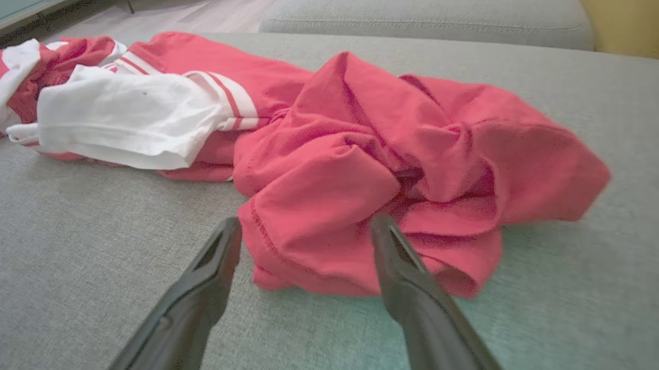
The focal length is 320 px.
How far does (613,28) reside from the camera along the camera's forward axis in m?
0.502

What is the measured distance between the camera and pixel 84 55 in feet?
1.111

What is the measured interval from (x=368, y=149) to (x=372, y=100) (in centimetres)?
2.9

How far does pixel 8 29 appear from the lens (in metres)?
1.709

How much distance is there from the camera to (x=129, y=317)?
0.155 meters

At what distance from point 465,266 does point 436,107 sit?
0.075 m

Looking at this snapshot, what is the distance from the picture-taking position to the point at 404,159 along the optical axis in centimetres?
15.4

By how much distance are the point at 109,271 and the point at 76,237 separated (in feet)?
0.141

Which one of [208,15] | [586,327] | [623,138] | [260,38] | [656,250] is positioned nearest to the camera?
[586,327]

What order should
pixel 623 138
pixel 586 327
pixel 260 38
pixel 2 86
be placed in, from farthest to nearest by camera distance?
pixel 260 38, pixel 2 86, pixel 623 138, pixel 586 327

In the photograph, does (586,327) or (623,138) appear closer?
(586,327)

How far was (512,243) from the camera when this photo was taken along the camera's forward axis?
0.165 meters

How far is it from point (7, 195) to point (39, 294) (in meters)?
0.113

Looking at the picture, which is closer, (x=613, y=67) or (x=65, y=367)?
(x=65, y=367)

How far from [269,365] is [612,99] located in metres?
0.296

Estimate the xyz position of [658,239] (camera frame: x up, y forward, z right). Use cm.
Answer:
(-2.6, 16.2, 15.9)

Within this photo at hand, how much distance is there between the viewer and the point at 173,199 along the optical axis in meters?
0.203

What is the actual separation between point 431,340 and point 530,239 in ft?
0.407

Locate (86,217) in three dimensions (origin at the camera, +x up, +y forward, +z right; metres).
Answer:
(-0.021, 0.200, -0.162)

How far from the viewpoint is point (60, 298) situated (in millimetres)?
166

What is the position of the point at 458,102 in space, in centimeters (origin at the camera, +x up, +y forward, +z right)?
(4.1, 17.0, 6.4)

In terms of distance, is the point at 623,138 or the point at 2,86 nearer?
the point at 623,138

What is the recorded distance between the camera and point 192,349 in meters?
0.066
